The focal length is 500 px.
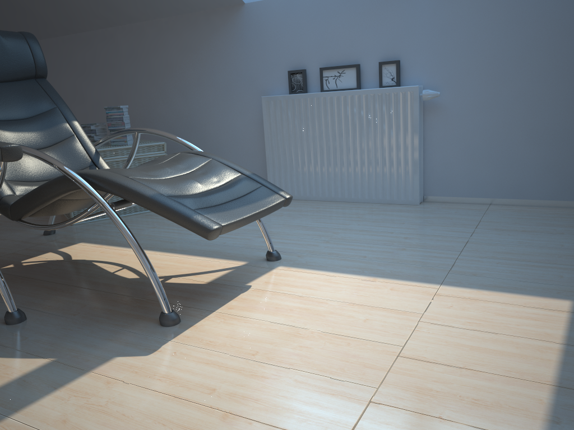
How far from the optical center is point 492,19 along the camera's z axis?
305 centimetres

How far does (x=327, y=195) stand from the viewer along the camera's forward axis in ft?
12.2

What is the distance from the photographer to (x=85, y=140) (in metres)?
2.80

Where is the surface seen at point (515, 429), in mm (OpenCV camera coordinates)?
(525, 493, 1143)

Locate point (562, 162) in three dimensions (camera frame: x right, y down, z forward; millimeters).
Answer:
(1688, -321, 3045)

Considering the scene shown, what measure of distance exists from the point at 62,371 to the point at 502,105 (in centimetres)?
285

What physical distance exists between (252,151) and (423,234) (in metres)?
1.84

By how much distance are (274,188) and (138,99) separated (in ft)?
9.25

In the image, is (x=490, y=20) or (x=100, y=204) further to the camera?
(x=490, y=20)

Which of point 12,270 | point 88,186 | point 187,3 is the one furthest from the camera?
point 187,3

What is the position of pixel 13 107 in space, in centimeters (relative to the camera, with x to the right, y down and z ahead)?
(-145, -57, 264)

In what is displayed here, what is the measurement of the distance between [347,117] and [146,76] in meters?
2.01

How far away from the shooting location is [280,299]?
197 centimetres

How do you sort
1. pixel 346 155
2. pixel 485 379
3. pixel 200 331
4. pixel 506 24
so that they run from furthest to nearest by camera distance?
pixel 346 155 → pixel 506 24 → pixel 200 331 → pixel 485 379

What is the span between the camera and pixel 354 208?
3460 mm

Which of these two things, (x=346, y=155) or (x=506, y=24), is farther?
(x=346, y=155)

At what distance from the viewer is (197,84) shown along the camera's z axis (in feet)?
13.8

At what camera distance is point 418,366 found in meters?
1.43

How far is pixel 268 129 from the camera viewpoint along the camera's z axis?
3836mm

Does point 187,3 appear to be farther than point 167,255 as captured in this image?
Yes

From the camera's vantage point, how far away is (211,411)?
50.6 inches

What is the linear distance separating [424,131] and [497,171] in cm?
55

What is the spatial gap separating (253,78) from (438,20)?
1.45m
